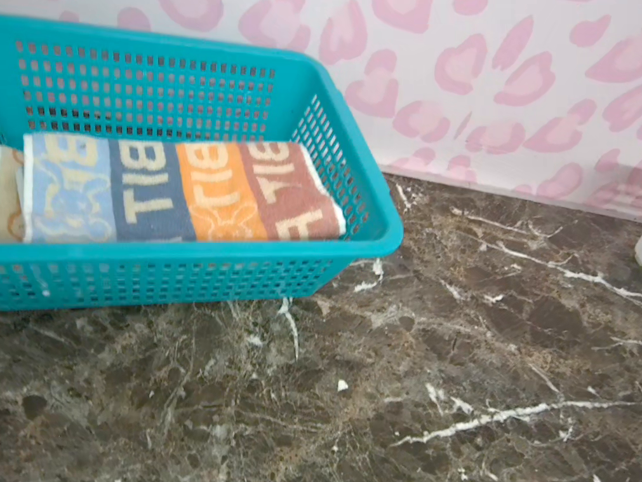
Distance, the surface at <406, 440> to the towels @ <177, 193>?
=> 278 mm
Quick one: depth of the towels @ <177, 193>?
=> 376 mm
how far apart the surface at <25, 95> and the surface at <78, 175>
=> 128 mm
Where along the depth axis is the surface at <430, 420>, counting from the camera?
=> 371 mm
